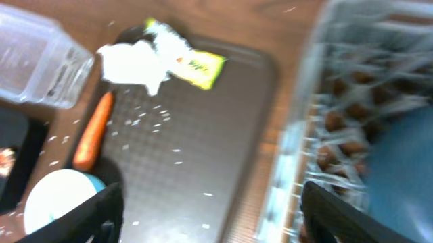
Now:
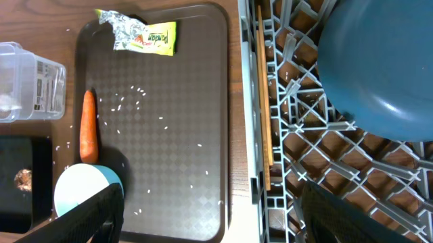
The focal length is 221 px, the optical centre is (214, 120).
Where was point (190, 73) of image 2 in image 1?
[223, 115]
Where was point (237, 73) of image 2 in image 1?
[272, 134]
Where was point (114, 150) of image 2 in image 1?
[113, 164]
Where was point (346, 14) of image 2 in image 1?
[420, 132]
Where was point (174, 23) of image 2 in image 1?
[221, 59]
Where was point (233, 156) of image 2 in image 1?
[238, 220]
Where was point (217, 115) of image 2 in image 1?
[237, 169]
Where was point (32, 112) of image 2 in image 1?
[44, 96]
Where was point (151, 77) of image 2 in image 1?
[180, 103]
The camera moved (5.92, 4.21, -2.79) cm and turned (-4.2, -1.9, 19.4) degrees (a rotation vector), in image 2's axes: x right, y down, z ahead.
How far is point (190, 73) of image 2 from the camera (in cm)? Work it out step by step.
Same point in image 1: (223, 115)
Lens distortion: small
Corrected for the turn = (223, 115) rotated by (4.2, 1.9, -19.4) degrees = (225, 95)
Shift in x = 225 - 190 = 35 px
Pixels from centre = 225 - 214 = 11 px
Depth = (focal length * move right - pixels from centre * move ahead) / shift = (221 * 5.92 - 11 * (-2.79)) / 35 = (1308.32 - (-30.69)) / 35 = 1339.01 / 35 = 38.3 cm
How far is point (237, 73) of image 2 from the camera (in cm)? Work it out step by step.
Same point in image 1: (272, 134)
Lens distortion: small
Corrected for the turn = (272, 134) rotated by (4.2, 1.9, -19.4) degrees = (278, 97)
Shift in x = 278 - 237 = 41 px
Pixels from centre = 278 - 214 = 64 px
Depth = (focal length * move right - pixels from centre * move ahead) / shift = (221 * 5.92 - 64 * (-2.79)) / 41 = (1308.32 - (-178.56)) / 41 = 1486.88 / 41 = 36.3 cm
